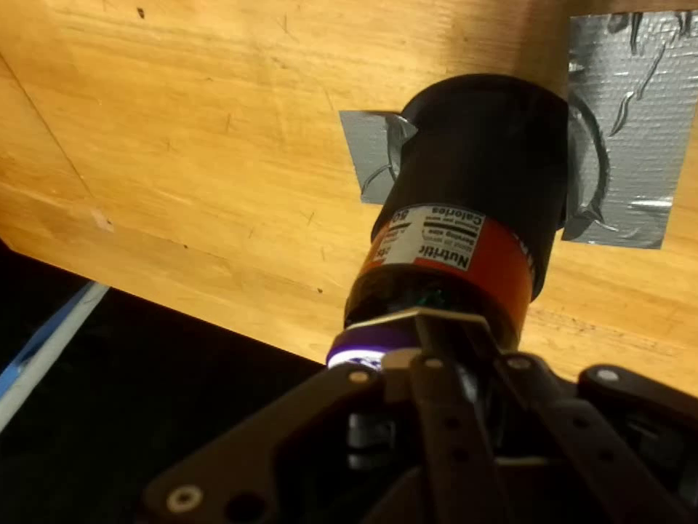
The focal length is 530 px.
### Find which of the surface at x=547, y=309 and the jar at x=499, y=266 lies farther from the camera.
the surface at x=547, y=309

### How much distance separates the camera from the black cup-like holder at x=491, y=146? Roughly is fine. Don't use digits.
twenty-three centimetres

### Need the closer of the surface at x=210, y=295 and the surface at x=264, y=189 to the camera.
the surface at x=264, y=189

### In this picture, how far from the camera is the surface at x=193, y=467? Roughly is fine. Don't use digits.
nine centimetres

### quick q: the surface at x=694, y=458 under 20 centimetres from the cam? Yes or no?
yes

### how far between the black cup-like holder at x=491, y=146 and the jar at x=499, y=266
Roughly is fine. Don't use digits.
six centimetres

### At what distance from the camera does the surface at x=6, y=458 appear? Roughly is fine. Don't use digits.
seventy-five centimetres

